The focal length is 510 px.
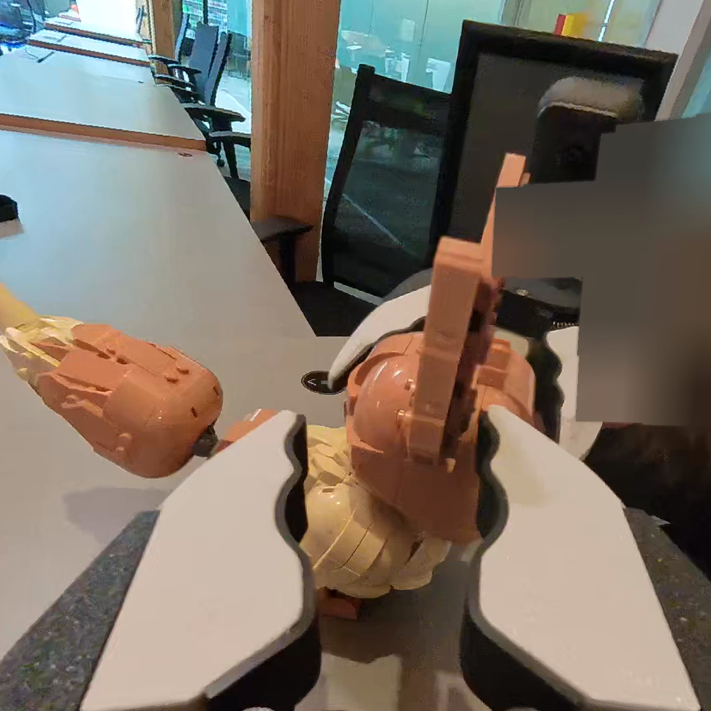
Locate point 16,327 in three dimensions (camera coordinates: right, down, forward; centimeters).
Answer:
(-13.2, -0.6, 21.8)

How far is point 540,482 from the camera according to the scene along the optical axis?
0.306 feet

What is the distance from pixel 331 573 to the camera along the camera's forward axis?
0.590 ft

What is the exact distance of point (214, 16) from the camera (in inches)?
227.36

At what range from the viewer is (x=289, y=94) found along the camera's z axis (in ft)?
4.74

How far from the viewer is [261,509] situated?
0.09 meters

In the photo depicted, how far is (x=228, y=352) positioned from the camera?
16.76 inches

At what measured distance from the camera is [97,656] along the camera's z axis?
6.3cm

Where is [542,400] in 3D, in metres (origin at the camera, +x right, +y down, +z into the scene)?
(0.083, 0.023, 0.218)

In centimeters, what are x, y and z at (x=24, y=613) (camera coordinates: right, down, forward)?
(-13.7, 11.0, 20.6)

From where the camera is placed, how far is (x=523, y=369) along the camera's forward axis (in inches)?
6.52

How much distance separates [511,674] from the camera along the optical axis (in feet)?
0.20
